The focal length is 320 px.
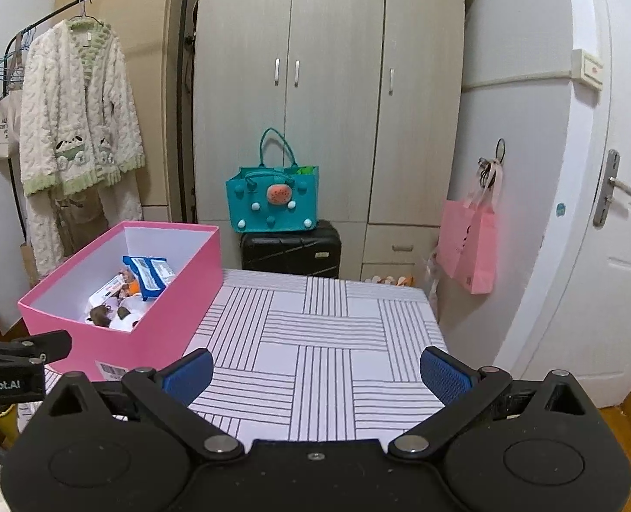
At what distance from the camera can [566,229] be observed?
648mm

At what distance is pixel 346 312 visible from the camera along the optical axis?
49.7 centimetres

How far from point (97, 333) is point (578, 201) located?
0.985 metres

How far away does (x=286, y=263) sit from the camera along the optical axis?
1096 millimetres

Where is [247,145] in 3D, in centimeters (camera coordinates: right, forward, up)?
(-24.8, 112.6, 41.1)

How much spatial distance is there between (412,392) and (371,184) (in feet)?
3.269

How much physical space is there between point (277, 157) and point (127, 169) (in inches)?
22.91

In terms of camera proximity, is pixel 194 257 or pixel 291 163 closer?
pixel 194 257

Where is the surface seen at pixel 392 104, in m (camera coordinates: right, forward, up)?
(0.288, 1.103, 0.576)

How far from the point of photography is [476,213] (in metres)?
0.934

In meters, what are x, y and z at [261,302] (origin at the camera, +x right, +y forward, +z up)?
(-0.086, 0.502, -0.074)

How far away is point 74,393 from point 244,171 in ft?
3.604

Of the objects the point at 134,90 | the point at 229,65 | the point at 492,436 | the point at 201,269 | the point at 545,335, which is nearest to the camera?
the point at 492,436

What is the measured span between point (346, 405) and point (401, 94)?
1.127 meters

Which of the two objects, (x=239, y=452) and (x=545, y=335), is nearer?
(x=239, y=452)

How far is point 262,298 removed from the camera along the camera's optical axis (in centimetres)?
51.6

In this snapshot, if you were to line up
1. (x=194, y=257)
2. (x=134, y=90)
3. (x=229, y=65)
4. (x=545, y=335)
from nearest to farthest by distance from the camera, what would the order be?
(x=194, y=257)
(x=545, y=335)
(x=229, y=65)
(x=134, y=90)

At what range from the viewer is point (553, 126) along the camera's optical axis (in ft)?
1.978

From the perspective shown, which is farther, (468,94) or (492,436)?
(468,94)

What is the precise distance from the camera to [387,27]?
966 millimetres

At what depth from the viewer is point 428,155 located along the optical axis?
119.7cm

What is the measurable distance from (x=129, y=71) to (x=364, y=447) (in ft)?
4.877

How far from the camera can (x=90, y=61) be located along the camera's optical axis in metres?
0.762
